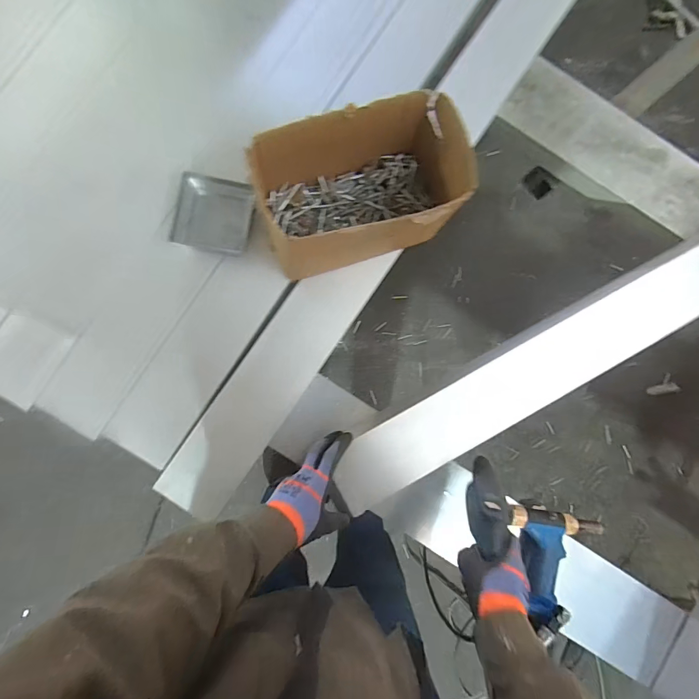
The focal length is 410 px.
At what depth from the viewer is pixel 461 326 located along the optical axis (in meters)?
1.307

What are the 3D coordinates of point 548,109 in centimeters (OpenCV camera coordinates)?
(36.6, -44.1, 75.6)

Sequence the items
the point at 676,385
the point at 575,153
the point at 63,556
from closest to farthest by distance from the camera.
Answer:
the point at 575,153, the point at 63,556, the point at 676,385

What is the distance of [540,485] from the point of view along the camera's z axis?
4.372 ft

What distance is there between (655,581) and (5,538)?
1.963 meters

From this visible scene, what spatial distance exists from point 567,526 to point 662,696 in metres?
0.346

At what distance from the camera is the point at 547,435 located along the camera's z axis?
134.7 centimetres

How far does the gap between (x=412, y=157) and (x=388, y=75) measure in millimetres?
182

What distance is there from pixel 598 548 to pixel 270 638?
129.7 cm

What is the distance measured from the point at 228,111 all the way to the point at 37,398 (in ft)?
1.630

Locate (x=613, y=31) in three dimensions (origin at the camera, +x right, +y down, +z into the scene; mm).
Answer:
(973, -1170, 1515)

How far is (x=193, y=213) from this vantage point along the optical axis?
0.592m

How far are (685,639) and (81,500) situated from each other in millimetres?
1464

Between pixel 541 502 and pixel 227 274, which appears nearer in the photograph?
pixel 227 274

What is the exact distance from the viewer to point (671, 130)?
1.484m

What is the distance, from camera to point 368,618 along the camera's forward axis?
0.489 metres

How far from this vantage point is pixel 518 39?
65.7cm

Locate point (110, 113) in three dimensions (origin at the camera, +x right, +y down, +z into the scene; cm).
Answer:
(-34.4, -33.9, 59.2)

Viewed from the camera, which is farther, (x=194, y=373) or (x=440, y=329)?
(x=440, y=329)

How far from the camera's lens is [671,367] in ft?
4.353

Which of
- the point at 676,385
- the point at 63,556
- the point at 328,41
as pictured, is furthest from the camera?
the point at 676,385

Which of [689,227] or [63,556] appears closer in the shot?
[689,227]

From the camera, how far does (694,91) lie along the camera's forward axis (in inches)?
55.21
